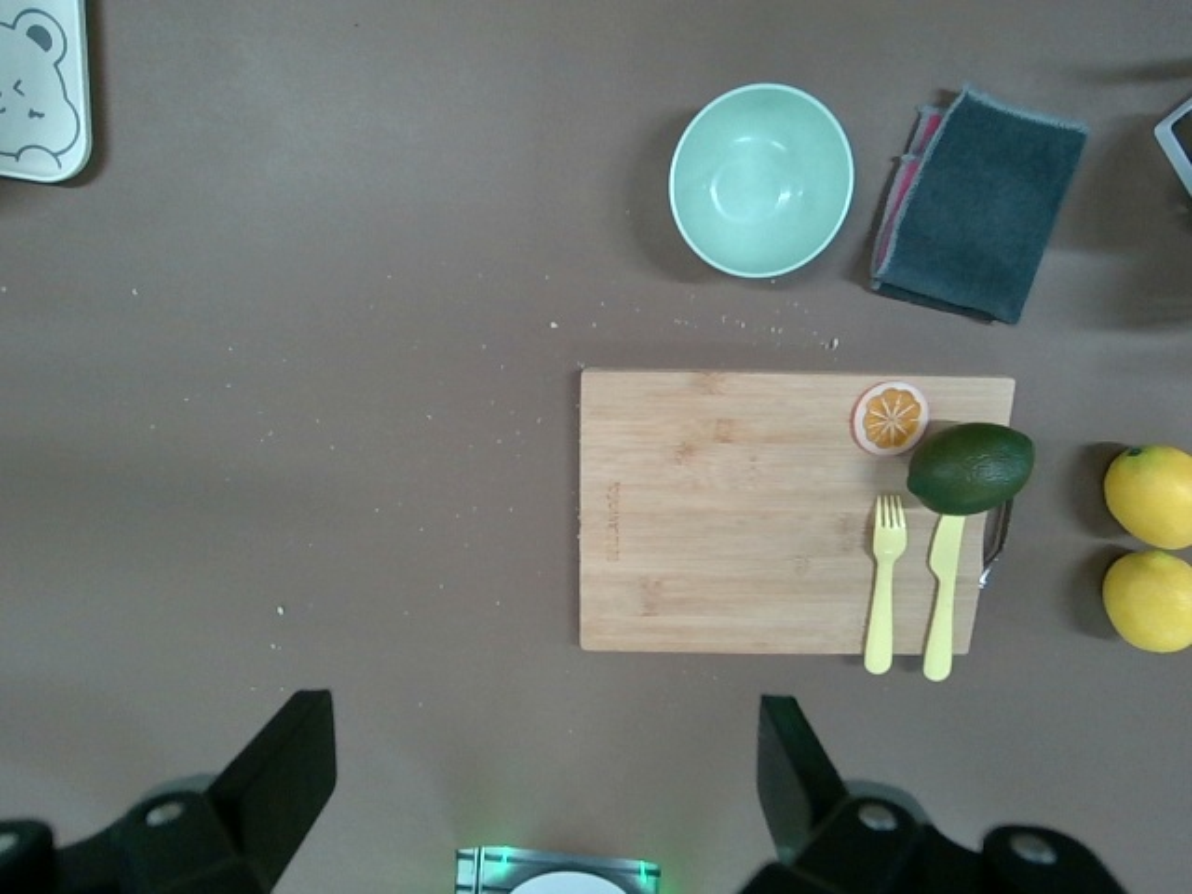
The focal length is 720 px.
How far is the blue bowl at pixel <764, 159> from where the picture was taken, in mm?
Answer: 497
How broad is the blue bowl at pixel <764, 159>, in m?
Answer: 0.119
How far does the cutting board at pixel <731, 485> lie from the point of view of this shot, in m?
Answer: 0.565
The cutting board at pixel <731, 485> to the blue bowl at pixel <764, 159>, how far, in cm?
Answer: 23.9
